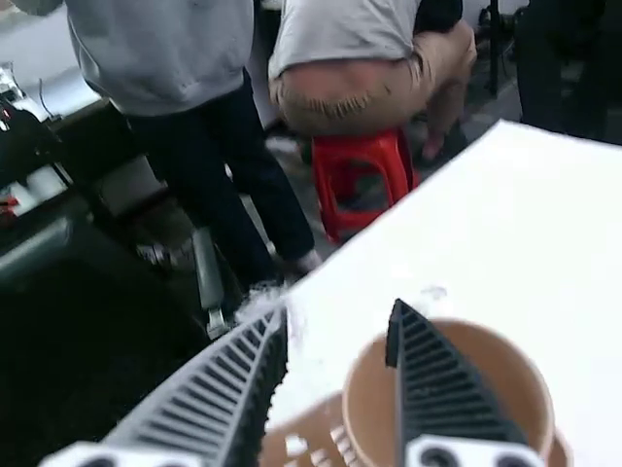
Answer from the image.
Input: How far does the camera sit from the top cup at (520, 380)? Answer in a sentence.
Output: Measured from the camera, the top cup at (520, 380) is 18 centimetres away.
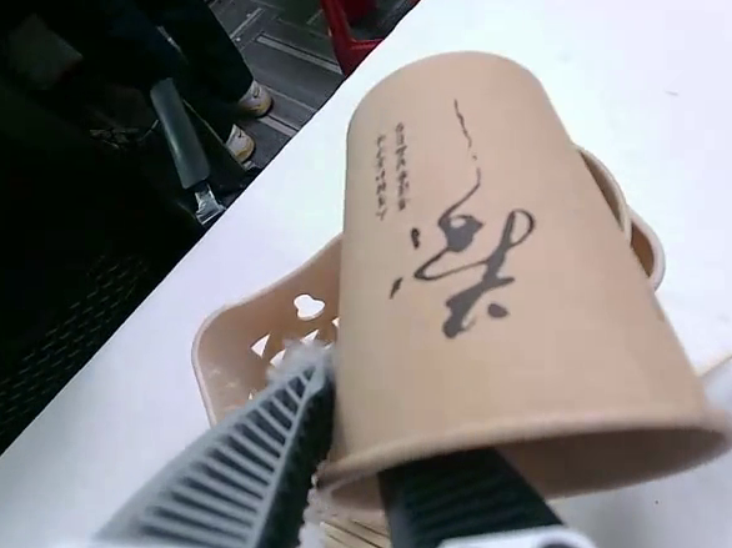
Input: How far does the camera sit from pixel (687, 120)? Answer in a sentence.
Output: Measured from the camera, pixel (687, 120) is 35 centimetres away.
